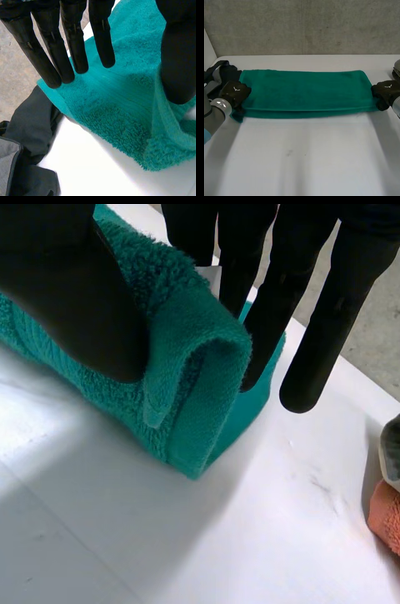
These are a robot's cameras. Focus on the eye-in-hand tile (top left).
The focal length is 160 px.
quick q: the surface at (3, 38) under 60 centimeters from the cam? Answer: Yes.
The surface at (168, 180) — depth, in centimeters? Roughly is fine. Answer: 13 centimeters.
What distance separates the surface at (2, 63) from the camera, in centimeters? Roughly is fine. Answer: 50 centimeters.
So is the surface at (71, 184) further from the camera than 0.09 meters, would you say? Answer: Yes.
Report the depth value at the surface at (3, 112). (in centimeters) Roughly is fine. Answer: 54 centimeters.
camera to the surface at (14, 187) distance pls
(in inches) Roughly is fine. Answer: 8 inches.
